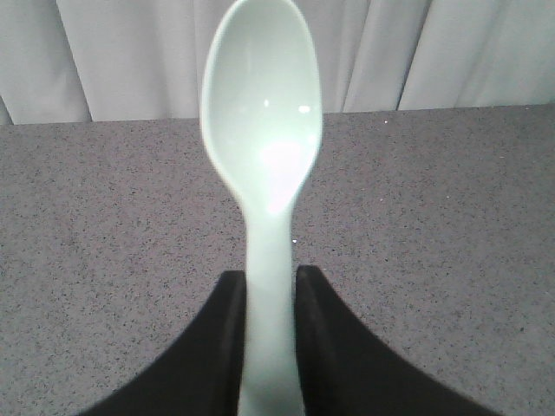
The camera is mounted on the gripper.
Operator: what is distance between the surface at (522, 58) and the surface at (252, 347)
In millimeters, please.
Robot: 746
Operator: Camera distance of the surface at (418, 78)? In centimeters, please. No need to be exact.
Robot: 67
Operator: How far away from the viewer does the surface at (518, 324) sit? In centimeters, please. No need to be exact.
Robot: 45
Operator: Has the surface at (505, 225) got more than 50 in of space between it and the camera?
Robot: No
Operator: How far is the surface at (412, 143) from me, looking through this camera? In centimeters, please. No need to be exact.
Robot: 65
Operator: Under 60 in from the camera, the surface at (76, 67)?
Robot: Yes
